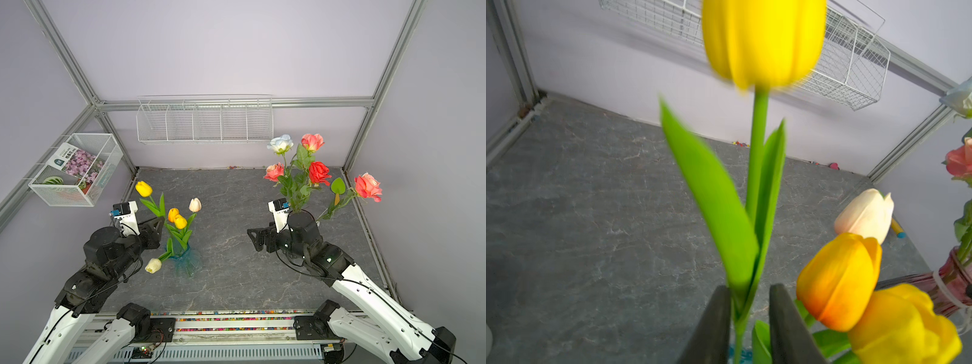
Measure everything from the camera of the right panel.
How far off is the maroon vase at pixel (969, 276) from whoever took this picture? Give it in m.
The camera is 0.285 m from the maroon vase at pixel (969, 276).
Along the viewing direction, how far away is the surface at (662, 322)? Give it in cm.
Approximately 32.4 cm.
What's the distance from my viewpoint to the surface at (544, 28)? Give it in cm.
Approximately 46.9 cm.
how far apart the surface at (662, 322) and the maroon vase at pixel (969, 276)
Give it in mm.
479 mm or so.
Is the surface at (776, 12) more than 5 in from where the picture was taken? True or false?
false
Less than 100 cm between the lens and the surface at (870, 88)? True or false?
true
